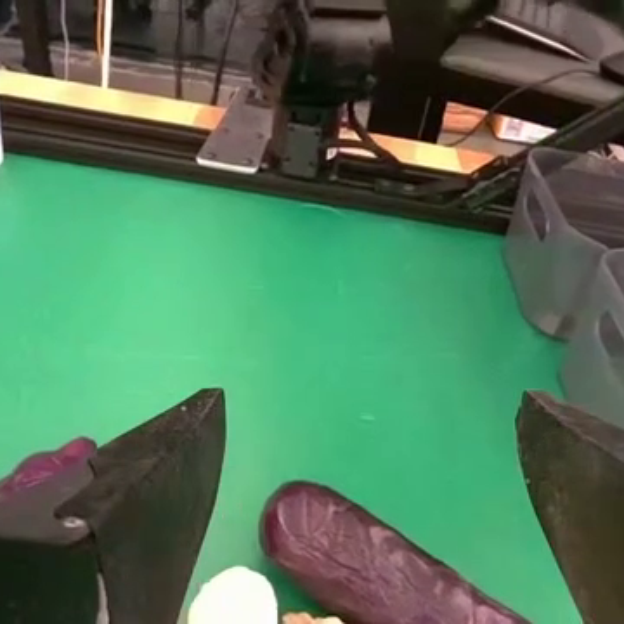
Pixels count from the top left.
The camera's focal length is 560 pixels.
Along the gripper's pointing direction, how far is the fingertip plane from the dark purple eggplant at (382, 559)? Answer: approximately 0.067 metres
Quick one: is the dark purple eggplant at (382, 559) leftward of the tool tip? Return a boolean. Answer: false
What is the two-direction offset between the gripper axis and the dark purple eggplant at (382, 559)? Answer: right 0.011 metres; down 0.098 metres
